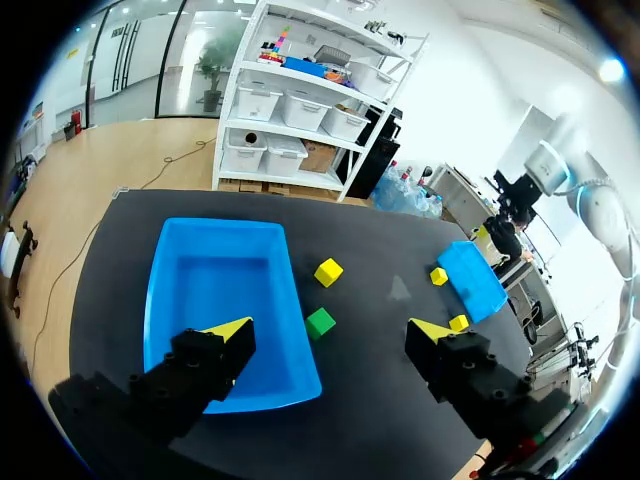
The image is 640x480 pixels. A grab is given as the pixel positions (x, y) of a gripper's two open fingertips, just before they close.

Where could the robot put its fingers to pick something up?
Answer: [[315, 265], [338, 286]]

